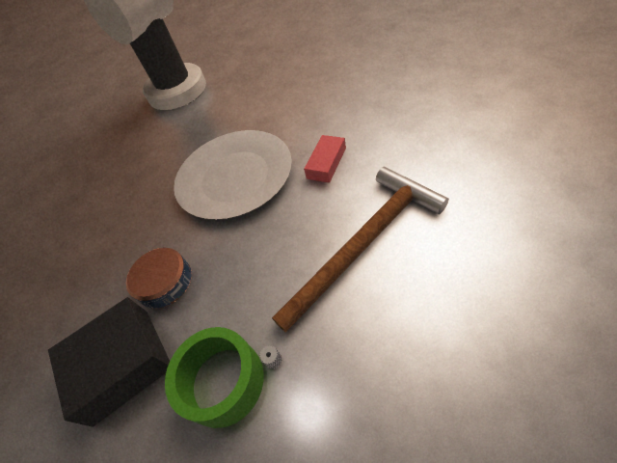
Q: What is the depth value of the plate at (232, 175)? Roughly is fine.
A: 64 cm.
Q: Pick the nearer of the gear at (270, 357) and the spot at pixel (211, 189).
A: The gear at (270, 357).
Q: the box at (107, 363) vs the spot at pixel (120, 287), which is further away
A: The spot at pixel (120, 287).
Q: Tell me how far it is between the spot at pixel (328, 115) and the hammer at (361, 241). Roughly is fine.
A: 32 cm.
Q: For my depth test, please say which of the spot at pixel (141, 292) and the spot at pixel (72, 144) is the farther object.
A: The spot at pixel (72, 144).
